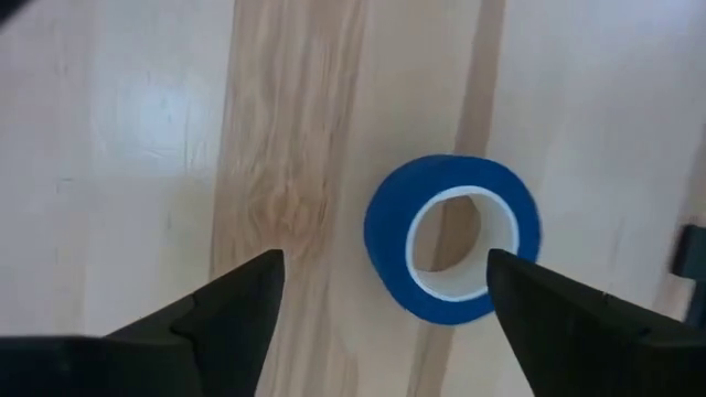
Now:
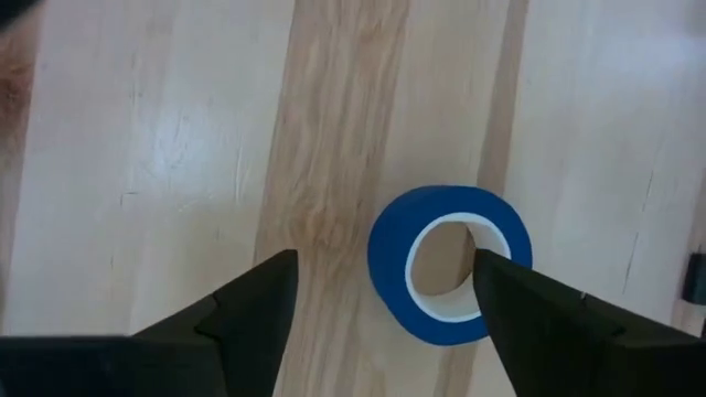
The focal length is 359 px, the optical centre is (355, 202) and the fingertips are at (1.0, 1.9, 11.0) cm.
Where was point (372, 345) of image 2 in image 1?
[345, 329]
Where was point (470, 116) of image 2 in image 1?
[447, 79]
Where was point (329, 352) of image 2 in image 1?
[298, 340]
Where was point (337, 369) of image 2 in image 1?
[308, 356]
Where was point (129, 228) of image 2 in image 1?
[71, 219]
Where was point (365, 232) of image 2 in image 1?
[333, 212]
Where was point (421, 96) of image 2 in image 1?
[391, 59]
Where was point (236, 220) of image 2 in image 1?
[189, 206]
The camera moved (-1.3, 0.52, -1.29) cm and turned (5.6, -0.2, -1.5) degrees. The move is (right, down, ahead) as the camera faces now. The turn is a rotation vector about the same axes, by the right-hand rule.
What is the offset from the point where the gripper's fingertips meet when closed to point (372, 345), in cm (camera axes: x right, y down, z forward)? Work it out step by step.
Same point in image 1: (345, 329)
Lens distortion: small
Without the rotation = (345, 329) rotated by (-5.6, 0.2, 1.5) degrees = (342, 370)
Shift in x = 342 - 372 = -30 px
Pixels from centre = 342 - 355 = -13 px
Depth = (focal length * move right - pixels from centre * move ahead) / shift = (359 * (-1.3) - (-13) * (-1.29)) / (-30) = (-466.7 - 16.77) / (-30) = -483.47 / (-30) = 16.1 cm
Right of the camera = (x - centre x) * depth / focal length = (372 - 355) * 16.1 / 359 = 0.8 cm
Down from the camera = (y - centre y) * depth / focal length = (345 - 202) * 16.1 / 359 = 6.4 cm
From the fingertips = (right, down, depth) - fingertips = (0.8, 6.4, 16.1) - (1.0, 1.9, 11.0) = (-0.2, 4.5, 5.1) cm
Between the fingers? no
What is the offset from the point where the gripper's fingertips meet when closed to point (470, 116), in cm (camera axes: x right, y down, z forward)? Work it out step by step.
Same point in image 1: (447, 79)
Lens distortion: small
Without the rotation = (447, 79) rotated by (-5.6, 0.2, 1.5) degrees = (448, 119)
Shift in x = 448 - 470 = -22 px
Pixels from centre = 448 - 355 = 93 px
Depth = (focal length * move right - pixels from centre * move ahead) / shift = (359 * (-1.3) - 93 * (-1.29)) / (-22) = (-466.7 - (-119.97)) / (-22) = -346.73 / (-22) = 15.8 cm
Right of the camera = (x - centre x) * depth / focal length = (470 - 355) * 15.8 / 359 = 5.1 cm
Down from the camera = (y - centre y) * depth / focal length = (116 - 202) * 15.8 / 359 = -3.8 cm
From the fingertips = (right, down, depth) - fingertips = (5.1, -3.8, 15.8) - (1.0, 1.9, 11.0) = (4.1, -5.7, 4.8) cm
Between the fingers? no
